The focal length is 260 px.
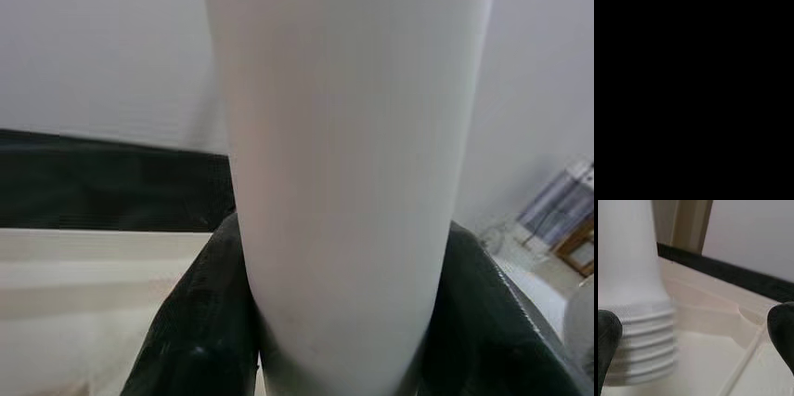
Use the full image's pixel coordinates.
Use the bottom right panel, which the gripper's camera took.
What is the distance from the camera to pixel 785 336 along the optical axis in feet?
0.30

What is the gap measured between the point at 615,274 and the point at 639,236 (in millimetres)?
18

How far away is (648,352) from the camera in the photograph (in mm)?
103

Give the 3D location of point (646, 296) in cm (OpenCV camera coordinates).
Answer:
(-2.0, -0.1, 10.5)

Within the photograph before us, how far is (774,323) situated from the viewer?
9.9cm

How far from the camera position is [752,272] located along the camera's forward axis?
1.829 ft

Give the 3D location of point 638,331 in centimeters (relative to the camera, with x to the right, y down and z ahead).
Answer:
(-2.2, 1.3, 10.0)

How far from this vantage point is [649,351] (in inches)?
4.07

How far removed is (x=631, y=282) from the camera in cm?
10.3

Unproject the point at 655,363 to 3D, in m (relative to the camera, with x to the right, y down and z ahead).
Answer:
(-0.016, 0.026, 0.106)

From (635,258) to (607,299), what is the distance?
2.0 centimetres

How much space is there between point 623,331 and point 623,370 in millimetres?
15

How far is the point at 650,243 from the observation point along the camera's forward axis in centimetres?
10.8

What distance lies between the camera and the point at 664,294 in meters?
0.11

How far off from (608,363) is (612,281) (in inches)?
1.31

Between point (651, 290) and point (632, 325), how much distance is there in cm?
1.7

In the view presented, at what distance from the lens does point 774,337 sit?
0.10 meters

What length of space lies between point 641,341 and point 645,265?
0.100 feet
